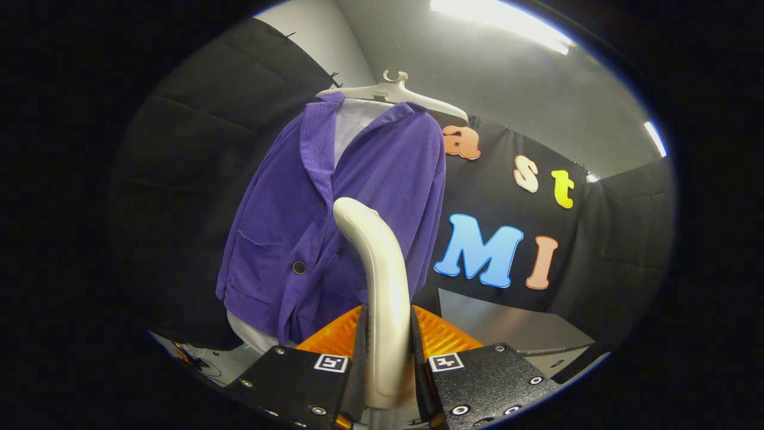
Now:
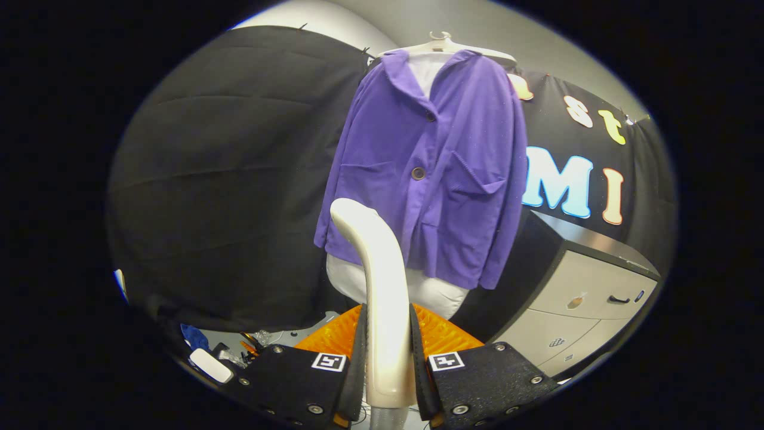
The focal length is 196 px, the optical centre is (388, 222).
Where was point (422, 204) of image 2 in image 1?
[298, 300]
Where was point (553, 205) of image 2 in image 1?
[470, 275]
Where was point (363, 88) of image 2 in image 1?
[279, 140]
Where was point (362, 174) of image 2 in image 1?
[252, 249]
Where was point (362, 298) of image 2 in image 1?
[257, 353]
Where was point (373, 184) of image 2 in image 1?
[262, 261]
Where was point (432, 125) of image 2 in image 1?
[323, 215]
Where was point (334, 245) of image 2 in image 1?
[232, 303]
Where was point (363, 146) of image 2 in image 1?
[259, 216]
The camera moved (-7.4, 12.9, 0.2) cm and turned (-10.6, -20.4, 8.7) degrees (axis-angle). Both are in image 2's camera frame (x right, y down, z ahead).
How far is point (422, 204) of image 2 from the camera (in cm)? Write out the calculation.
Match in image 1: (298, 300)
Lens distortion: too large to triangulate
Estimated depth ≈ 30.2 cm
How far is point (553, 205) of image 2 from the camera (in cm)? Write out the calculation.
Match in image 1: (470, 275)
Lens distortion: too large to triangulate
Estimated depth ≈ 59.9 cm
